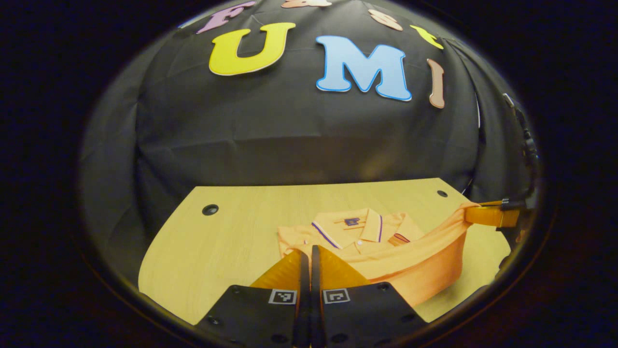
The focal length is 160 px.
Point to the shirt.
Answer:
(415, 261)

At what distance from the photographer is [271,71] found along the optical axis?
1.222 feet

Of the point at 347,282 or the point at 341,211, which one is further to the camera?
the point at 341,211

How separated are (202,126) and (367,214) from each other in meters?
0.643

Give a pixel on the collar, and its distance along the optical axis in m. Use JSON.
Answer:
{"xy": [354, 224], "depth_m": 0.360}

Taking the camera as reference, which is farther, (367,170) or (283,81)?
(367,170)

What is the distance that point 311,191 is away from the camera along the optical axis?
531 millimetres

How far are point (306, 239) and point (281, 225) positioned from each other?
87 mm

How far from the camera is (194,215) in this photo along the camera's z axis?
362 millimetres

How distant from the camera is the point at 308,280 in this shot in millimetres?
83

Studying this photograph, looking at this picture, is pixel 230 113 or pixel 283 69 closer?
pixel 283 69

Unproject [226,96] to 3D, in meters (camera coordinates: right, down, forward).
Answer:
(-0.284, -0.317, 0.407)

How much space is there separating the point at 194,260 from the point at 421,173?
0.931 m

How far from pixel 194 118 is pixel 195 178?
28.4 cm

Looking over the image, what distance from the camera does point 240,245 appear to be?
29.5 cm

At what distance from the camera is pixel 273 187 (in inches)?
21.51

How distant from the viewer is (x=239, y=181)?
1.796 ft

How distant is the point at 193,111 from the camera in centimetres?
41.2

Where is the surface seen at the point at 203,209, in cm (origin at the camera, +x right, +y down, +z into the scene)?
(-33.7, 11.2, 40.1)

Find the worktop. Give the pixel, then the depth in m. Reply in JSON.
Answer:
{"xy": [217, 246], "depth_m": 0.277}
